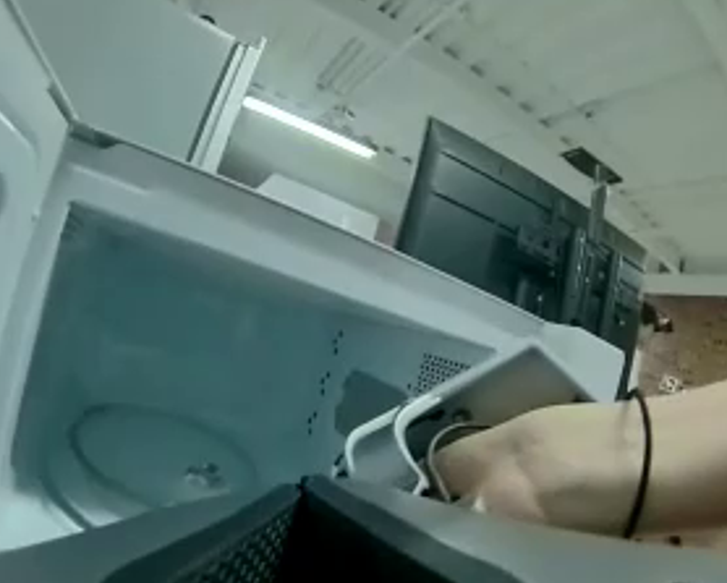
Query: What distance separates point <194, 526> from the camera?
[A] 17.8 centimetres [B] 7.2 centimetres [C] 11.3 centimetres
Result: B
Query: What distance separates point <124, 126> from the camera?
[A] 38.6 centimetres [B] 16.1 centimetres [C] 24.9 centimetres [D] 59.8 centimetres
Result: D
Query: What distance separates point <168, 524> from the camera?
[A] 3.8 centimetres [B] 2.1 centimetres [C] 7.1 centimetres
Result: C
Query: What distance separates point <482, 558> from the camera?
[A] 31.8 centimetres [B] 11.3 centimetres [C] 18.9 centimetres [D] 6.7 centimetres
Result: D
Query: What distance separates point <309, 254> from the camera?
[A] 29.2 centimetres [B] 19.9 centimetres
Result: B
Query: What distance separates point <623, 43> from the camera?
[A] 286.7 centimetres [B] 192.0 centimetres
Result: B
